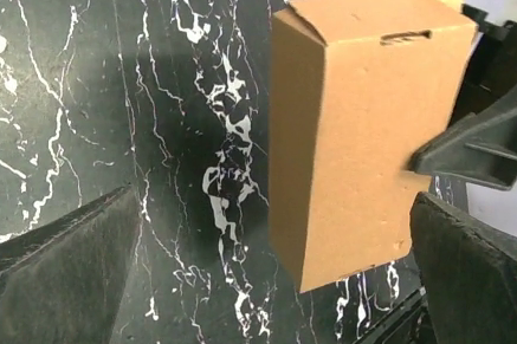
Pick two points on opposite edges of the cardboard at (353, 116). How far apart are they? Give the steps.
True span ≈ 10.7 cm
Edges: (270, 115), (448, 119)
Span in the image = √((448 − 270)² + (119 − 115)²) = 178 px
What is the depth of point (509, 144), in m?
0.30
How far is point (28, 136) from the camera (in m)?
0.25
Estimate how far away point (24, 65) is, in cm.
25.0
